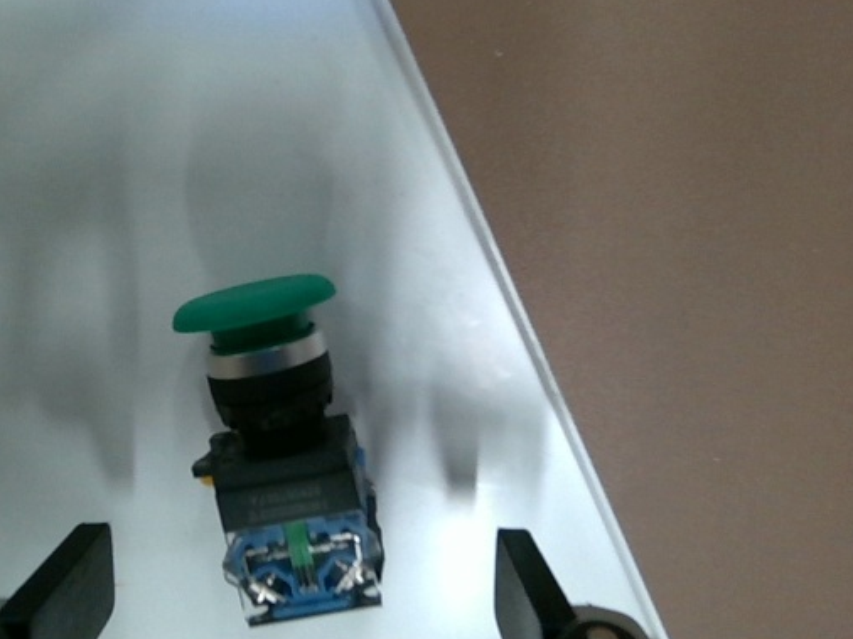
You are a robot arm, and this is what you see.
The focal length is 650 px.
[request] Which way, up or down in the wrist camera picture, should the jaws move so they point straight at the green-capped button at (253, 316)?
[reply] up
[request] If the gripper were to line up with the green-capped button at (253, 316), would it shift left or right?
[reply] left
